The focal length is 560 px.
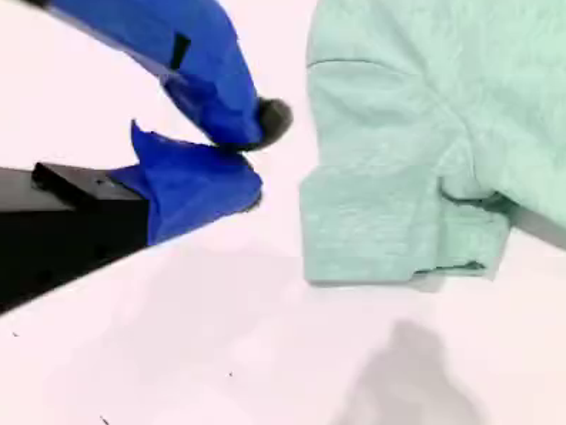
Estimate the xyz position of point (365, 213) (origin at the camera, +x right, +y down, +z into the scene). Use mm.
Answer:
(23, 0, 158)

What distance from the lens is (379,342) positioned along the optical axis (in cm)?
15.7

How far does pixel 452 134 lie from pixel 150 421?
13.8 cm

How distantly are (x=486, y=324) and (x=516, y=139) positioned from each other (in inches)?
1.85

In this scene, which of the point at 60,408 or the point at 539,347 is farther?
the point at 60,408

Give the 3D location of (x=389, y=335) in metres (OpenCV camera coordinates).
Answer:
(0.030, 0.034, 0.155)

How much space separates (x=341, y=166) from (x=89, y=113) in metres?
0.111

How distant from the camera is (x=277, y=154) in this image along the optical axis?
17.6 cm

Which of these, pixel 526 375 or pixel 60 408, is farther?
pixel 60 408

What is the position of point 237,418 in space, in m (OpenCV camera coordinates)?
(-0.014, 0.065, 0.177)

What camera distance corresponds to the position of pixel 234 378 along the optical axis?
7.05 inches

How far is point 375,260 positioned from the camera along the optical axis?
15.4cm

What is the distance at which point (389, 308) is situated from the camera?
15.6 cm

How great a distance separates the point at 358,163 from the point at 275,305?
0.167 feet

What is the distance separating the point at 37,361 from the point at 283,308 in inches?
4.52

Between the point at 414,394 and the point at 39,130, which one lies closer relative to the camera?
the point at 414,394

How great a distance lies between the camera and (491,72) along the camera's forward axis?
5.49 inches

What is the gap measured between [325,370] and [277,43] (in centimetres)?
10.0

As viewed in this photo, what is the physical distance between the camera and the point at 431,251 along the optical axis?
14.6cm

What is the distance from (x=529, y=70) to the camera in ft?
0.441

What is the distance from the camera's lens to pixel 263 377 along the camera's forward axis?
17.4cm
